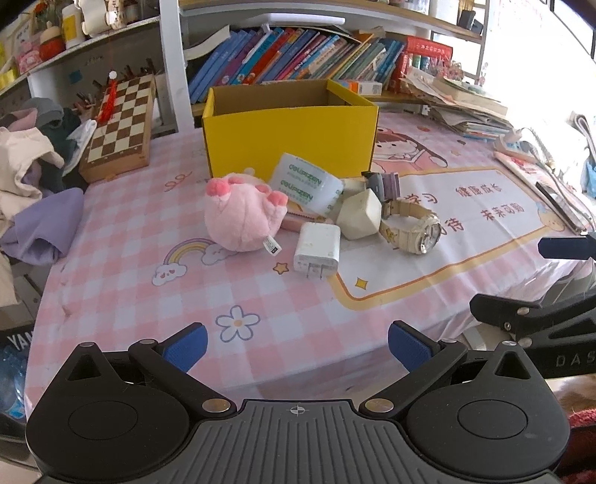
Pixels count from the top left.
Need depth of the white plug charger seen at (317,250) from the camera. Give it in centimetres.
27.0 centimetres.
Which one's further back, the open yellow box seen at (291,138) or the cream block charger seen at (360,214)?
The open yellow box.
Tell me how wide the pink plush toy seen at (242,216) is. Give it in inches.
3.0 inches.
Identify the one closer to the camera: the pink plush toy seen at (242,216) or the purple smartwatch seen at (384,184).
The pink plush toy.
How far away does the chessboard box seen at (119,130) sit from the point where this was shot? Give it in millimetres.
426 millimetres.
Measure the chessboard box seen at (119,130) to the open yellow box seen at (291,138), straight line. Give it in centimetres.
36.7 centimetres.
